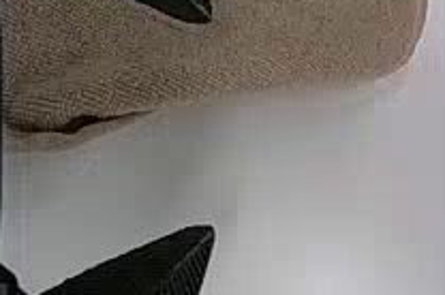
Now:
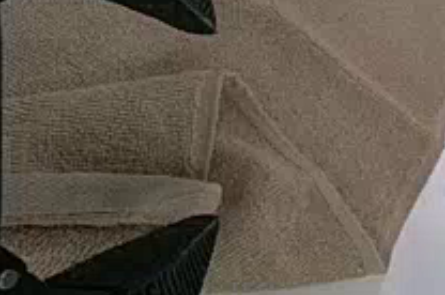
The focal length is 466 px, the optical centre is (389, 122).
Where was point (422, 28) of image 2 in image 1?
out of view
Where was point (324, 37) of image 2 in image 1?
out of view
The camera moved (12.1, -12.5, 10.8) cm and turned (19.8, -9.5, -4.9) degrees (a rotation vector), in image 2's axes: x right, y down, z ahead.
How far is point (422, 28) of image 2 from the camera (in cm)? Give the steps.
Match in image 1: out of view, so can't triangulate
Depth by eye ≈ 36.3 cm
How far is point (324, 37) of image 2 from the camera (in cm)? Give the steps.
Match in image 1: out of view, so can't triangulate
Depth by eye ≈ 31.1 cm
